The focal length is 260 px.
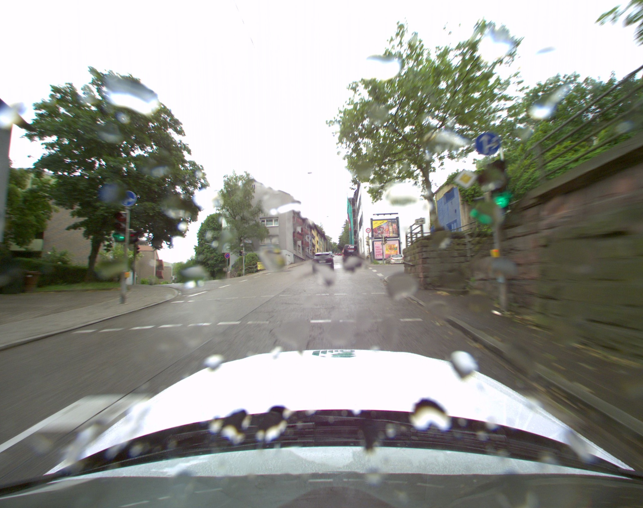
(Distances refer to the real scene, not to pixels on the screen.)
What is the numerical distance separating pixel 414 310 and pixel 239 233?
34235 mm

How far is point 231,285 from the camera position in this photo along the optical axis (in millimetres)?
15890

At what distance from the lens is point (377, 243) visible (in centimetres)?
3775

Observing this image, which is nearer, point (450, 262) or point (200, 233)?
point (450, 262)

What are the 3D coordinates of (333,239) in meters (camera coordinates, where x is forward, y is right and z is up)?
(20.40, 0.93, 1.17)

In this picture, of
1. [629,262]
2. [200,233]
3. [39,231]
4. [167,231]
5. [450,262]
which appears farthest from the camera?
[200,233]

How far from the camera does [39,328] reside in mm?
6702

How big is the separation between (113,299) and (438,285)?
12.7 m

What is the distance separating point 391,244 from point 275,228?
17.8m

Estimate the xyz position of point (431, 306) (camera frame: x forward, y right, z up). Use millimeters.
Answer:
(7160, 3049, -1419)

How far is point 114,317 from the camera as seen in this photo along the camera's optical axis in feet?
26.1

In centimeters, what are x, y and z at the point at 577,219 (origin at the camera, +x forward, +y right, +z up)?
(398, 404, 54)

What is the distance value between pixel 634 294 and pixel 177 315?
9059 mm

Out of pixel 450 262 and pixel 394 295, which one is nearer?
pixel 394 295

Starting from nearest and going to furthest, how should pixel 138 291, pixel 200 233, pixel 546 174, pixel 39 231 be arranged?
pixel 546 174, pixel 138 291, pixel 39 231, pixel 200 233

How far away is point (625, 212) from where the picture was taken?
3229mm

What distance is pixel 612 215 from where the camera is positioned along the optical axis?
3433 millimetres

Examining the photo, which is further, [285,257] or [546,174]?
[285,257]

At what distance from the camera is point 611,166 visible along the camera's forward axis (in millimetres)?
3551

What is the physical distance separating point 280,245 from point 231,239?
7100 millimetres

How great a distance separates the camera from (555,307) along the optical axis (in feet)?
13.5

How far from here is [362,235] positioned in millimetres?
41928

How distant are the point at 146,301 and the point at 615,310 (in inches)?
505
